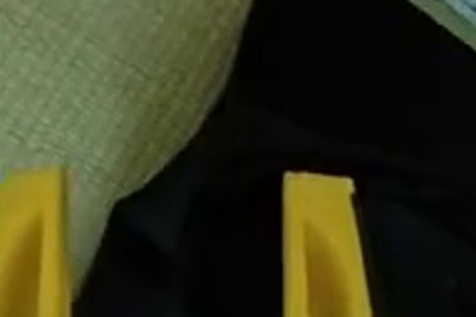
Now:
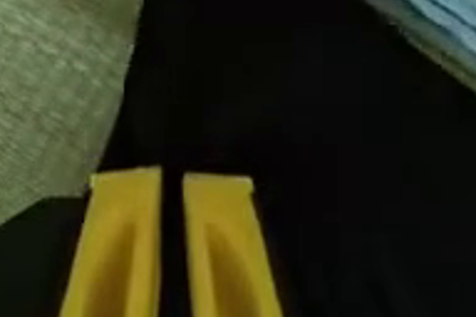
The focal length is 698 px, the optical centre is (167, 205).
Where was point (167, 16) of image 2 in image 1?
out of view
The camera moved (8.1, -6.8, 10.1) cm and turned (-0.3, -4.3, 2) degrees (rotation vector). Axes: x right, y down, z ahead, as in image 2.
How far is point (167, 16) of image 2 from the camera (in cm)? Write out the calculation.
Same point in image 1: out of view, so can't triangulate
Estimated depth ≈ 26.1 cm
